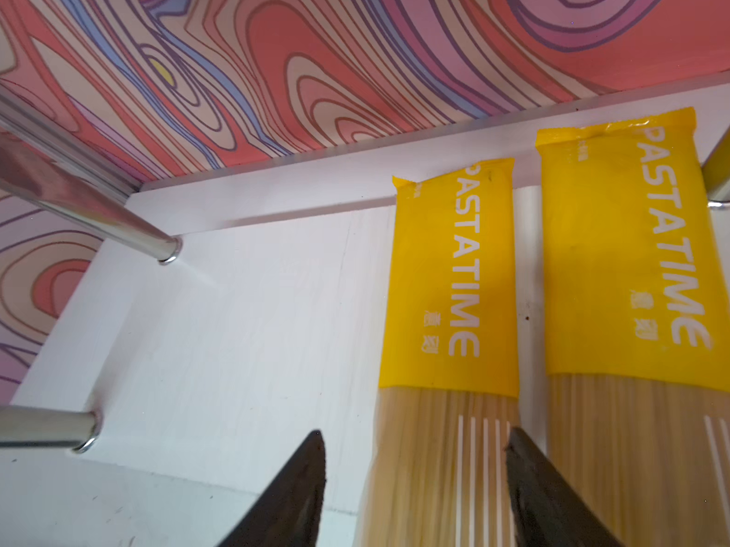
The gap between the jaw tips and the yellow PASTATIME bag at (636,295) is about 0.126 m.
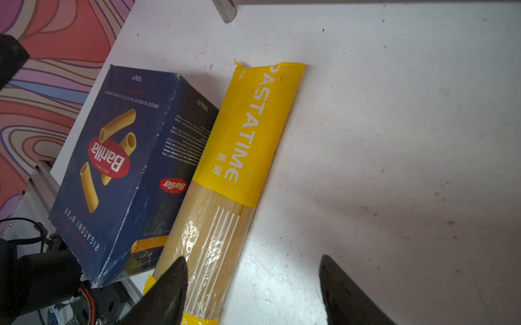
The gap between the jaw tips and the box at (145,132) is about 0.153 m.
